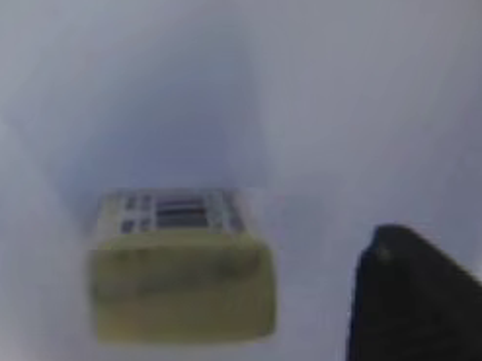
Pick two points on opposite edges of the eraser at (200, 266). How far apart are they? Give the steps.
Actual size ≈ 2.2 cm
Endpoints: (86, 270), (273, 265)
Size in the image = sqrt((273 - 86)^2 + (270 - 265)^2) = 187 px
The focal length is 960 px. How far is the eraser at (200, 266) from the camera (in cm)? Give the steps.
Distance from the camera = focal length * actual size / size in the image = 960 * 2.2 / 187 = 11.3 cm
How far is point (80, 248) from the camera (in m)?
0.148
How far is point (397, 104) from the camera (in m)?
0.143
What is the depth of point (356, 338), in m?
0.117
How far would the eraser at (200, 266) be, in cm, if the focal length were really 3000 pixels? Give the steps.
Distance from the camera = focal length * actual size / size in the image = 3000 * 2.2 / 187 = 35.3 cm
